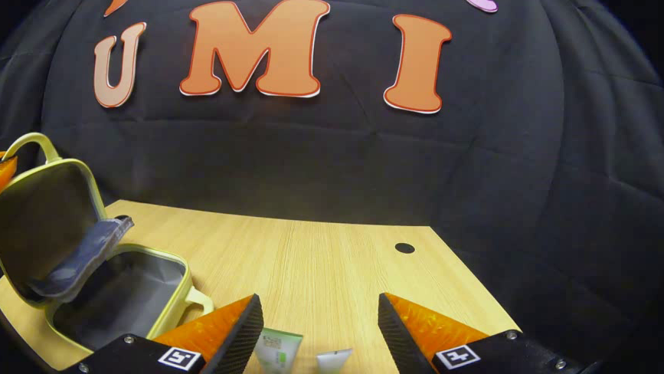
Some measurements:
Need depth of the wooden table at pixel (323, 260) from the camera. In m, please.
0.528 m
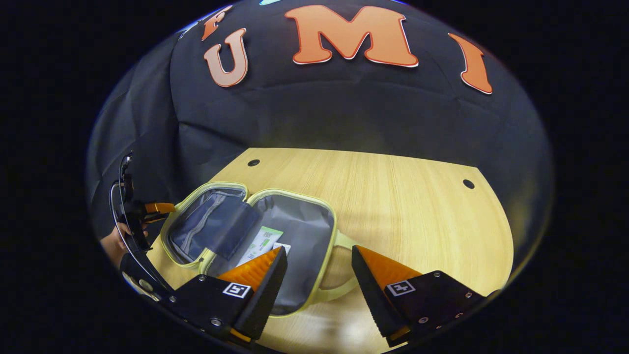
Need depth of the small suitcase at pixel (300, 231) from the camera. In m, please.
0.332 m
